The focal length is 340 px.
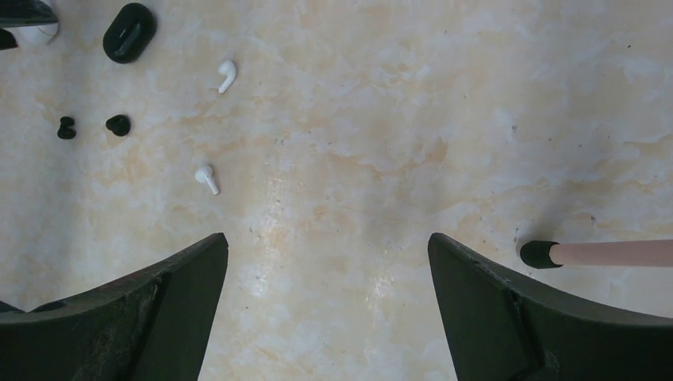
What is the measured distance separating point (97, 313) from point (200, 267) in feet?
0.166

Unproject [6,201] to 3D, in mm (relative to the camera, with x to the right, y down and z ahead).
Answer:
(-432, 11, 444)

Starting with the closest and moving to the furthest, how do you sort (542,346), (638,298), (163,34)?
(542,346) < (638,298) < (163,34)

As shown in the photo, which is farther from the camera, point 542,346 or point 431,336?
point 431,336

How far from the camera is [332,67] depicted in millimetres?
303

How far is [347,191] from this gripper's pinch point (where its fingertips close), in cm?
15.2

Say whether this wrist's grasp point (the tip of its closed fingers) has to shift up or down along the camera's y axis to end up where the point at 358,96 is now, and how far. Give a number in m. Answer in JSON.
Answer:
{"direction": "up", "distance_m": 0.104}

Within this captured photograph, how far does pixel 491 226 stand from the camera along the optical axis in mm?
263

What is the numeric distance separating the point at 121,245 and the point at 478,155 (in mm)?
380

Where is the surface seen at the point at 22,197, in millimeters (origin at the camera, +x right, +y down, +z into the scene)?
(-402, 6, 434)

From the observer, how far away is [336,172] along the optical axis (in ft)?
0.992

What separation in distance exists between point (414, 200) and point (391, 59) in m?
0.119

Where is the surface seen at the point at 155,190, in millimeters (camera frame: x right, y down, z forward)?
(-194, -3, 366)

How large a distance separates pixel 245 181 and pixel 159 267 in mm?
235

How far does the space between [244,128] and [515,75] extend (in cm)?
23.7

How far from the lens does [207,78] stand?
345 mm

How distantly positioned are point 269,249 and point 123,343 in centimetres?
25.0

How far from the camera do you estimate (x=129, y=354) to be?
7.7 centimetres

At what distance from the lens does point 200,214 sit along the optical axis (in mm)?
348

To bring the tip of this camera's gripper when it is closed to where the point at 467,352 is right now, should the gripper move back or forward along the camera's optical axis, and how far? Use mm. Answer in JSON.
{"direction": "back", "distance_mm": 43}

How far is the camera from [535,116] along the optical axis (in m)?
0.254

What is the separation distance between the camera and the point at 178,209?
35.6 centimetres

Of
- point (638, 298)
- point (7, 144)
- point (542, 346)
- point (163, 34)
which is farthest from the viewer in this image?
point (7, 144)

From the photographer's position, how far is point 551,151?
0.821 ft

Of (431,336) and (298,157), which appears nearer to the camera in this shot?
(431,336)

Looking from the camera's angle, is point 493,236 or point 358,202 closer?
point 493,236

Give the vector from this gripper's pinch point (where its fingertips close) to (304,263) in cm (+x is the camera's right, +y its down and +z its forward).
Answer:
(-2.5, 4.3, 16.3)
